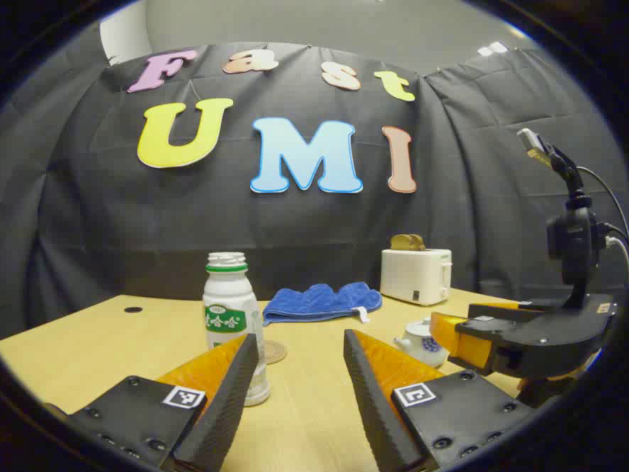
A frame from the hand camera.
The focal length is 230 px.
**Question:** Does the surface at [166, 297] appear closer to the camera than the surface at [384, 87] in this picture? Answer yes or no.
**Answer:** yes

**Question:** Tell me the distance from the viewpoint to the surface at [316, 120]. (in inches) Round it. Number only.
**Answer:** 22

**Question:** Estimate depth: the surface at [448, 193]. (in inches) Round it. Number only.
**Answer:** 20

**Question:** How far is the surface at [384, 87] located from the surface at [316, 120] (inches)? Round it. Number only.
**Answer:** 12

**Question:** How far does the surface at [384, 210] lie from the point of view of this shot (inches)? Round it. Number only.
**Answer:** 22

